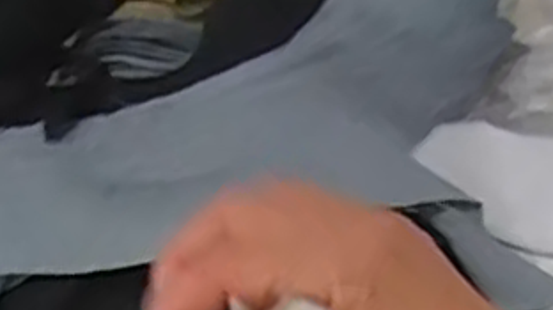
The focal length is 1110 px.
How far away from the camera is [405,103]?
22.29 inches

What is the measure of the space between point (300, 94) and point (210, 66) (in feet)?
0.417

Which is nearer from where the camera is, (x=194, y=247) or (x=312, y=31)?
(x=194, y=247)

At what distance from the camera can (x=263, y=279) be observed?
316 millimetres

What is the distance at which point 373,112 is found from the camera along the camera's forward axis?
54.0 cm

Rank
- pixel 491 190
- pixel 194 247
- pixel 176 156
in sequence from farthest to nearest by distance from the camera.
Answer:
1. pixel 491 190
2. pixel 176 156
3. pixel 194 247

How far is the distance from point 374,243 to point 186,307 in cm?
5.8

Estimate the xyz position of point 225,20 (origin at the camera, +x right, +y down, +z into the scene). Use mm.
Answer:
(-28, -76, 630)

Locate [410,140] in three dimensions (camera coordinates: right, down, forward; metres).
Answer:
(0.068, -0.007, 0.562)

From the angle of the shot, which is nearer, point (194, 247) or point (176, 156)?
point (194, 247)

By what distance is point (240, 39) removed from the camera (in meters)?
0.632

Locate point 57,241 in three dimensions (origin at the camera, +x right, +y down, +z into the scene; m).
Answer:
(-0.100, 0.040, 0.518)

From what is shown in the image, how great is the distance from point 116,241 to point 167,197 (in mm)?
31

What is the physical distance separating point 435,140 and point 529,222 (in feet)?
0.217

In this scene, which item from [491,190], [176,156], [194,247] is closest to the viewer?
[194,247]

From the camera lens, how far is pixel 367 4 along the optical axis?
59.2 cm

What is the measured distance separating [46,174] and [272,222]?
0.211 metres

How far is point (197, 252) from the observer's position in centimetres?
34.2

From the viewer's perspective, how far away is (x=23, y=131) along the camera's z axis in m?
0.539

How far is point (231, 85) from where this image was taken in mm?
526

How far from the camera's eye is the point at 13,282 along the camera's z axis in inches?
20.49

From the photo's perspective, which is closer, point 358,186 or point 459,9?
point 358,186

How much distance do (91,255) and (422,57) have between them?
0.640ft
